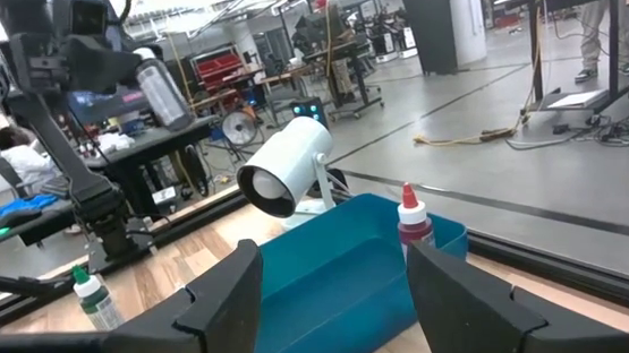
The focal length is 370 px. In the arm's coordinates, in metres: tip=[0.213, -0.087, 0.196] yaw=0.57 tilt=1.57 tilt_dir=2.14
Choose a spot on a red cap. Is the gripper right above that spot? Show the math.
Red cap: at (408, 195)
Where the gripper would land: below the image
Gap right in the image ≈ 0.076 m
Gap up in the image ≈ 0.255 m
Image right, in the arm's axes = (cos(yaw), sin(yaw)) = (cos(0.57), sin(0.57)) = (0.842, 0.540)
Image up, in the arm's axes = (-sin(yaw), cos(yaw)) = (-0.540, 0.842)
Move = gap right × image right + gap up × image up = 0.076 × (0.842, 0.540) + 0.255 × (-0.540, 0.842) = (-0.074, 0.256) m
New position = tip + move = (0.213, -0.087) + (-0.074, 0.256) = (0.139, 0.169) m
Length of the move = √((-0.074)² + 0.256²) = 0.266 m
Lined up (within 0.02 m)? 0.266 ≥ 0.02, so no
